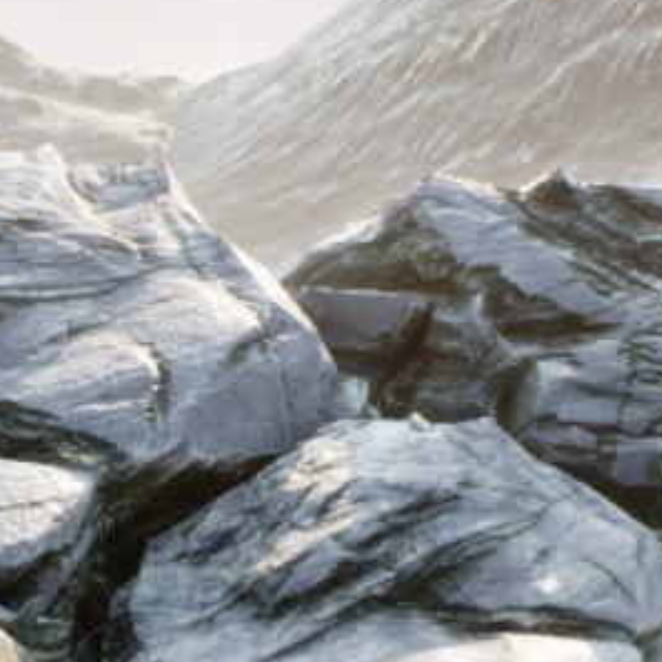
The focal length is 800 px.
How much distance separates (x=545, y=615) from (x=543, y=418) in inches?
205

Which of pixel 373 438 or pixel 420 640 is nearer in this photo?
pixel 420 640

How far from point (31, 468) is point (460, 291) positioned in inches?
410

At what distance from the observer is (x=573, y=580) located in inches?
396

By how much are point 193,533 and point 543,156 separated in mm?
72895

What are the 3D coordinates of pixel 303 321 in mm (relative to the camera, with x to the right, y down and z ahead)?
(-561, -147, 13966)

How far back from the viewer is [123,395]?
10.9m

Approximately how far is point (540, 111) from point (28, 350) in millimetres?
76692

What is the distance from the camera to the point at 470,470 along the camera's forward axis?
38.8 ft

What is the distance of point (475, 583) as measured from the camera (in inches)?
397

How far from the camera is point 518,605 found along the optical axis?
9.67m

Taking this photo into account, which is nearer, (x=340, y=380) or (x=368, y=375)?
(x=340, y=380)

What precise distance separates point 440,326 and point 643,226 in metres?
4.73

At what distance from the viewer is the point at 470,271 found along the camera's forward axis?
663 inches

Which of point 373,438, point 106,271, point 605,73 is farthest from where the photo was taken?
point 605,73

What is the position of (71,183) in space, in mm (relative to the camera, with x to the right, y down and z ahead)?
(-5564, -3129, 16416)

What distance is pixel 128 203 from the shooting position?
53.3 ft

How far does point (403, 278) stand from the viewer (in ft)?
61.4

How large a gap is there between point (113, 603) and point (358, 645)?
340cm

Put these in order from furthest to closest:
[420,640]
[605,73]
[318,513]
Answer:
[605,73]
[318,513]
[420,640]

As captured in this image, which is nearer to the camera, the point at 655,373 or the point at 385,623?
the point at 385,623

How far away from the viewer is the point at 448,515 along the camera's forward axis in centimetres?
1083

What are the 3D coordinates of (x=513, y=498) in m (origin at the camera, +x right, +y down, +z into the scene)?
(2.34, 2.28, 11.33)
